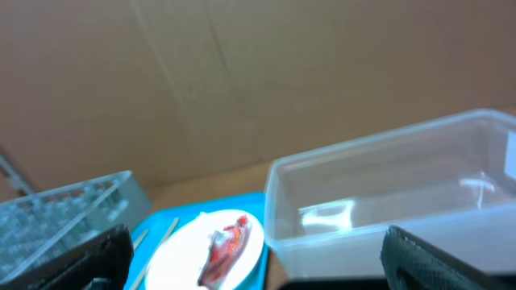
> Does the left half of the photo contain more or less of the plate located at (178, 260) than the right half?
more
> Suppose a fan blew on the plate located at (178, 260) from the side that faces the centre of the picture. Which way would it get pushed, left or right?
left
